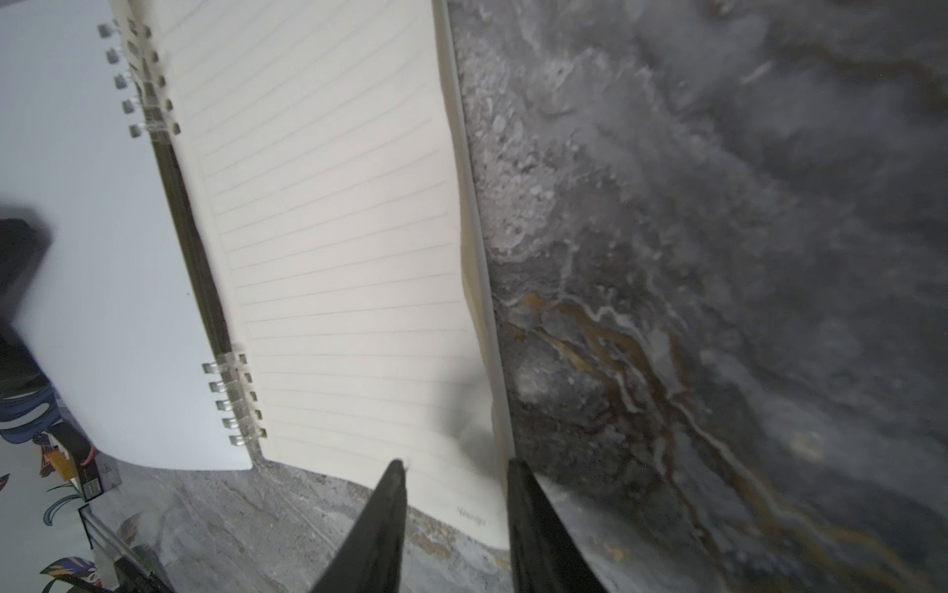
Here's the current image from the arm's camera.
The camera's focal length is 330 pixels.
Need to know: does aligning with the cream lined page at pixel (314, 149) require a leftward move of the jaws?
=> Yep
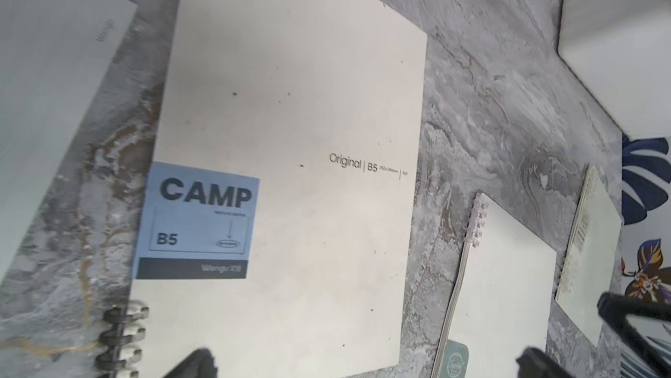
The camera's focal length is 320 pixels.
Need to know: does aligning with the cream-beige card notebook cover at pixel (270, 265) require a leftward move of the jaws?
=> Yep
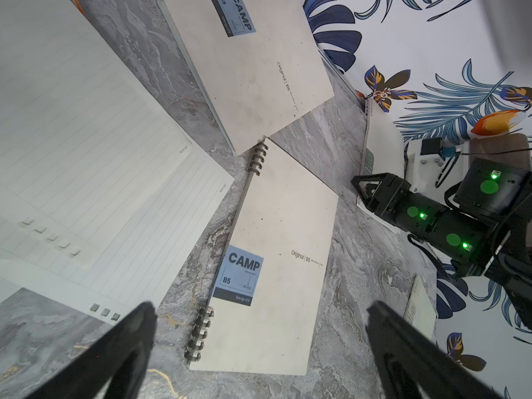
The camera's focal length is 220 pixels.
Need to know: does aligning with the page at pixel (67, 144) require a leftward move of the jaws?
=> Yep
